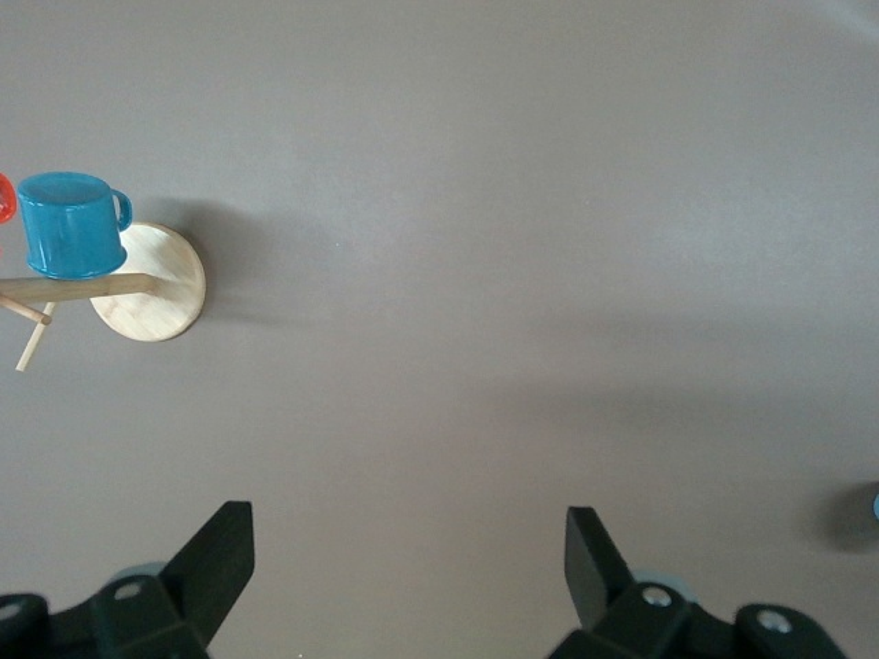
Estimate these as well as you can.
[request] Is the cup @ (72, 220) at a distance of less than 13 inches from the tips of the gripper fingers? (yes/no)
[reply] No.
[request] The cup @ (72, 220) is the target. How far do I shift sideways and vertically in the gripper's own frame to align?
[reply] 11.5 inches left, 5.2 inches up.
